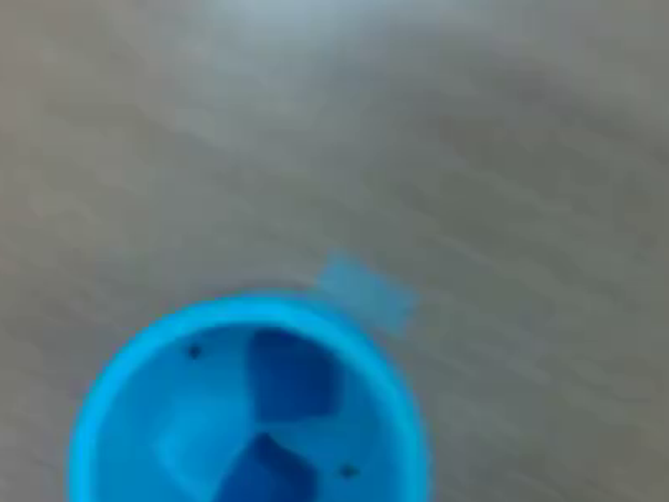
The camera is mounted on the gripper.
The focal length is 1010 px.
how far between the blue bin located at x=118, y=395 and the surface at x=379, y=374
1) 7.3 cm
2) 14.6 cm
1) 7.3 cm
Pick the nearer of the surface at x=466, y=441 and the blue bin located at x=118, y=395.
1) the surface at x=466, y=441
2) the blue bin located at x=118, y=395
2) the blue bin located at x=118, y=395
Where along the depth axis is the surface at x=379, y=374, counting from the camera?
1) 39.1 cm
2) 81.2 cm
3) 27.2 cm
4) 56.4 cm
3) 27.2 cm
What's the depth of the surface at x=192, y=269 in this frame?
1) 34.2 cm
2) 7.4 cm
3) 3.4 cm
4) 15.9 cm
1) 34.2 cm
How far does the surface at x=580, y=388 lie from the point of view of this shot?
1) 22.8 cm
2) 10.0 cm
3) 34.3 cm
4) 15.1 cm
3) 34.3 cm
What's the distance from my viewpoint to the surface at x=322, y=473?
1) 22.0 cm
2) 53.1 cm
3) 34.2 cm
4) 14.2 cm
3) 34.2 cm
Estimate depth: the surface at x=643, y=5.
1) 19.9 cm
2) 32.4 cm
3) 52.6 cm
2) 32.4 cm
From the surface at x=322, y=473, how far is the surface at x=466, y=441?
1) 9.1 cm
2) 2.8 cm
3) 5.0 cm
3) 5.0 cm
